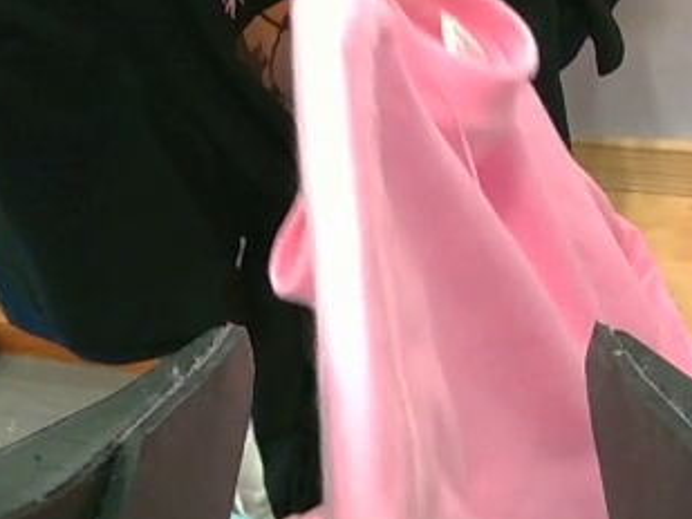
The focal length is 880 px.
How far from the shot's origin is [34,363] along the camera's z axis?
2.645ft

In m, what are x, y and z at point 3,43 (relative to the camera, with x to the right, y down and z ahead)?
(-0.150, -0.095, 0.398)

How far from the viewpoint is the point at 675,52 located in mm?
718

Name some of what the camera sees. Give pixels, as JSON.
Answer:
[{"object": "shirt", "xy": [442, 365]}]

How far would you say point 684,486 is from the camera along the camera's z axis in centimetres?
9.2

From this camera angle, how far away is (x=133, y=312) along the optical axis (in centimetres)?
46.3

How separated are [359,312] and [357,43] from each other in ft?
0.23

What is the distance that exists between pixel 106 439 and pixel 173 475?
16 millimetres

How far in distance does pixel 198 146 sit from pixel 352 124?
0.917 feet

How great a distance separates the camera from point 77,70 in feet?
1.36

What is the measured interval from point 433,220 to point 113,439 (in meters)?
0.14

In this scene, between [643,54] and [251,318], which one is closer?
[251,318]

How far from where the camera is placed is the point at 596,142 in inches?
28.81

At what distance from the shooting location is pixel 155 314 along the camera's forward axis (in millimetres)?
466

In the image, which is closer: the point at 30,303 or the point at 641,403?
the point at 641,403

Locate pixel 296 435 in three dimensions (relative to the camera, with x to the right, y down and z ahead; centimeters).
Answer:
(-2.8, 10.3, 52.4)

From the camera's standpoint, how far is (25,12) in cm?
39.8

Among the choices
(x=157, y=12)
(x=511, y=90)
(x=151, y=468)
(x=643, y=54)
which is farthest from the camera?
(x=643, y=54)
